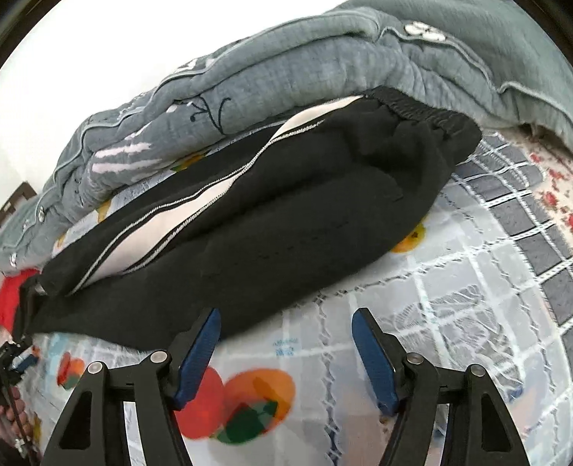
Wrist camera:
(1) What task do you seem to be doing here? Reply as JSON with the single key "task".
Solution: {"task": "folding clothing on a bed"}
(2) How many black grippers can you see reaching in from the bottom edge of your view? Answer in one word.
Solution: Two
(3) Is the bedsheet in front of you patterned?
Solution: Yes, the bedsheet has a pattern on it.
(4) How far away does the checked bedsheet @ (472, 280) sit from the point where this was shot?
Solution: 10.5 cm.
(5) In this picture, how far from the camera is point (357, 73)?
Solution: 25.8 cm.
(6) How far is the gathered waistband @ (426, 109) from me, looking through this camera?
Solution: 17.7 cm.
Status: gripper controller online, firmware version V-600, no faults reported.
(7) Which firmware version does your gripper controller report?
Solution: Version V-600
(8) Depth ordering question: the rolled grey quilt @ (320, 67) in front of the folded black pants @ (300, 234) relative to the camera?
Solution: Nope.
